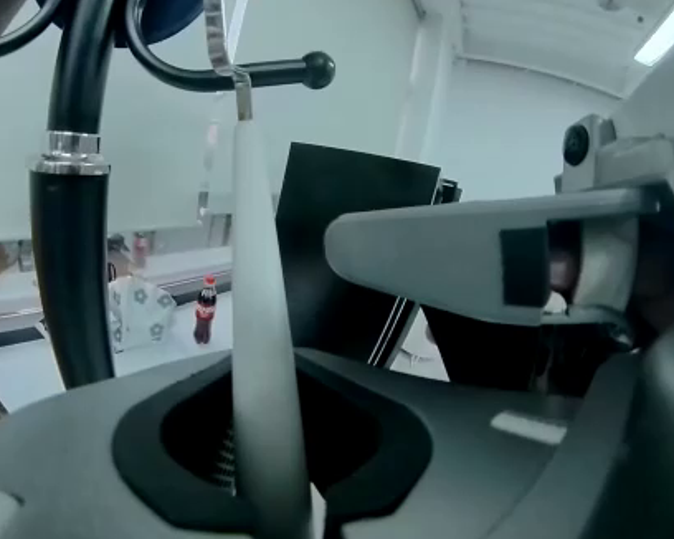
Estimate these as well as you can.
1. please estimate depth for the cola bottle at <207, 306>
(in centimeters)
Depth: 67.3 centimeters.
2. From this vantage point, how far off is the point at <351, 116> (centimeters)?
Its depth is about 120.5 centimeters.
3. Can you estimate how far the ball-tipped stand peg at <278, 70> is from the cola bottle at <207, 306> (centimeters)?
70.4 centimeters or so.
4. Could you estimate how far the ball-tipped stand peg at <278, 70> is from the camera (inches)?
That's 4.1 inches.
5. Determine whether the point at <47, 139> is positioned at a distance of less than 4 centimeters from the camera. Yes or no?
No.
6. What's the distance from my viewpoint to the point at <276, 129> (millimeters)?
Maybe 783 millimeters.
